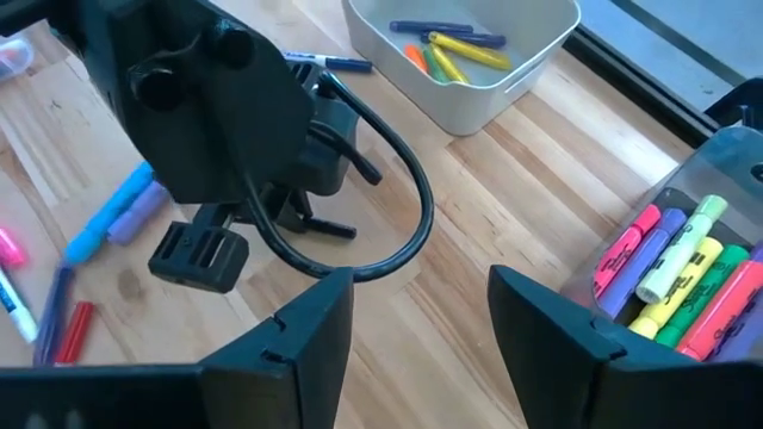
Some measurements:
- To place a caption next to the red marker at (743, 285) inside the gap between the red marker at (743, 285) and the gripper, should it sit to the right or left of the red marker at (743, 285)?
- left
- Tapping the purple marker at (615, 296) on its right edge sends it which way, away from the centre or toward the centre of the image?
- toward the centre
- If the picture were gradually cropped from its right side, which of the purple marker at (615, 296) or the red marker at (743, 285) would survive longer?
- the purple marker
